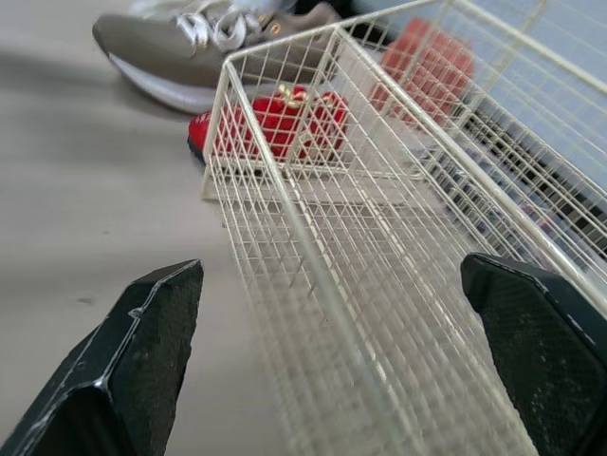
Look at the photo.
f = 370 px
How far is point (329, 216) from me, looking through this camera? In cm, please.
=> 32.2 cm
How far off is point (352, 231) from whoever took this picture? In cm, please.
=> 31.7 cm
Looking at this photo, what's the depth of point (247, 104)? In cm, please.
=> 21.1 cm
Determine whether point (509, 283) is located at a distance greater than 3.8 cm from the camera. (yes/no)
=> yes
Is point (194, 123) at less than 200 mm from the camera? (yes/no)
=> no
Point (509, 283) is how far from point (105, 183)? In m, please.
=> 0.259 m
